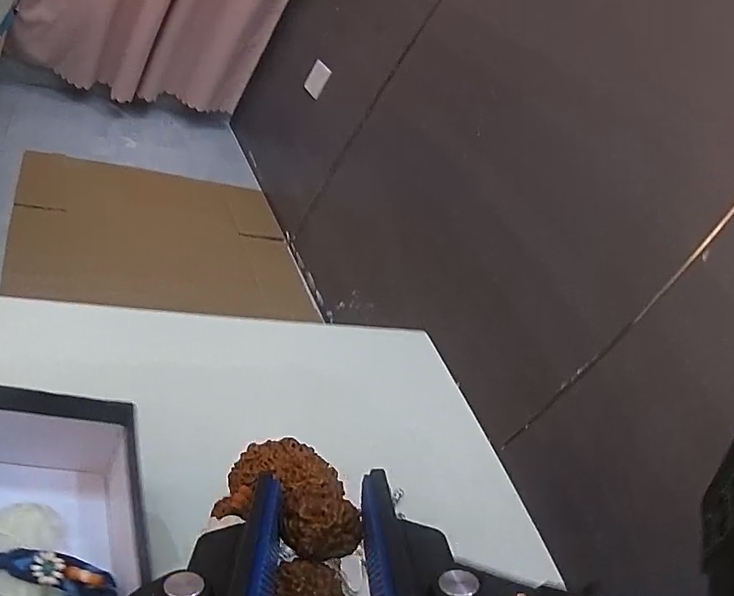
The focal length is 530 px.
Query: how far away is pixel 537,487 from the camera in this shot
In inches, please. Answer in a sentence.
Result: The camera is separated from pixel 537,487 by 28 inches.
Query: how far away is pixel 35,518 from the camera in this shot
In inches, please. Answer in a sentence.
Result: The camera is separated from pixel 35,518 by 7 inches.
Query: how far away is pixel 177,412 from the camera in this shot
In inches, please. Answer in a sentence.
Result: The camera is separated from pixel 177,412 by 11 inches.
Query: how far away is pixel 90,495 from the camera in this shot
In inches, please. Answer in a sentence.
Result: The camera is separated from pixel 90,495 by 8 inches.
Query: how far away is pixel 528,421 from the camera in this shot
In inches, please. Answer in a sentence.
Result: The camera is separated from pixel 528,421 by 30 inches.
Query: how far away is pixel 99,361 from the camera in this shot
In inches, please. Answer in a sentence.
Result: The camera is separated from pixel 99,361 by 10 inches.
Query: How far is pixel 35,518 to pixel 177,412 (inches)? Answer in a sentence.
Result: A string stretched from pixel 35,518 to pixel 177,412 would measure 4 inches.
